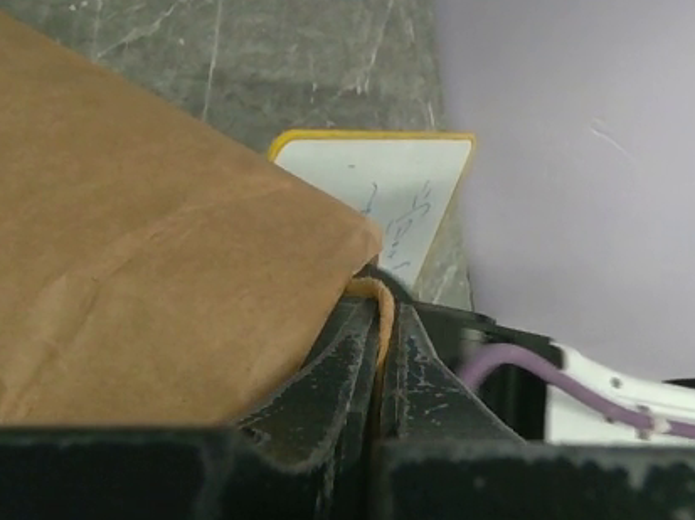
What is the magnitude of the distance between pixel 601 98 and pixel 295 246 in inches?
29.15

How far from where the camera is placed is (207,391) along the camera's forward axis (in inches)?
6.15

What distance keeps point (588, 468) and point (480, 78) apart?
3.076ft

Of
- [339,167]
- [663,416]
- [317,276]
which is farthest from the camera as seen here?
[339,167]

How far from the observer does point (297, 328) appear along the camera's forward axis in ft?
0.546

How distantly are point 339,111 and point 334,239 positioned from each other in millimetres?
545

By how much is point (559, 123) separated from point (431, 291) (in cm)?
28.5

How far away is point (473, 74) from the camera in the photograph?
919 mm

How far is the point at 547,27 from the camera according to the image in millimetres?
841

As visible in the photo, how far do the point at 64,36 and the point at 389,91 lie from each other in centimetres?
40.7

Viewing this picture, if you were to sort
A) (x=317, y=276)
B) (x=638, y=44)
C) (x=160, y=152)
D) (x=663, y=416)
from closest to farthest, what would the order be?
(x=317, y=276) < (x=160, y=152) < (x=663, y=416) < (x=638, y=44)

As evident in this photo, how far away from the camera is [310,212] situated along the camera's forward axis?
0.673ft

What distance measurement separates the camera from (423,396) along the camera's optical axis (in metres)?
0.089

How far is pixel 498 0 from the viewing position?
0.876 metres

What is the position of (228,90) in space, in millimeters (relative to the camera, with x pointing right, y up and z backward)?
(-105, 152, -594)

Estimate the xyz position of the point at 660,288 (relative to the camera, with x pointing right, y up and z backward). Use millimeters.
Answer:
(403, -37, -813)

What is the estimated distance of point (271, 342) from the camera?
0.538 feet

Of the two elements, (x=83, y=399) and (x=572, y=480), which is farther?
(x=83, y=399)

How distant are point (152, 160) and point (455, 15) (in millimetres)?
798

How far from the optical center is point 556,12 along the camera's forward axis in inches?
32.67

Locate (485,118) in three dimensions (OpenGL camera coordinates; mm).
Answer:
(197, 202, -920)

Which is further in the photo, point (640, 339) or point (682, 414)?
point (640, 339)

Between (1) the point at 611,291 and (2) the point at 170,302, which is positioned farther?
(1) the point at 611,291
